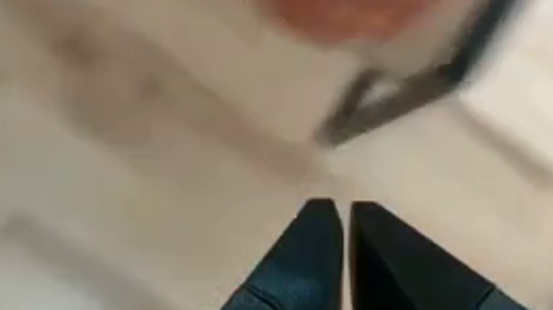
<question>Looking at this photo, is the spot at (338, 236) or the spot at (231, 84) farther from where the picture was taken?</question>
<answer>spot at (231, 84)</answer>
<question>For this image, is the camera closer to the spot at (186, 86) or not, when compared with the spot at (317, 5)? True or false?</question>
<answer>false</answer>
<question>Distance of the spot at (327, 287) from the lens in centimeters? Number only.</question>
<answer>7.7</answer>
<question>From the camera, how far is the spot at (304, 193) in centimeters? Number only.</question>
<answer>36.6</answer>
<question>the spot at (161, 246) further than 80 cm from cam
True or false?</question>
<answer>false</answer>
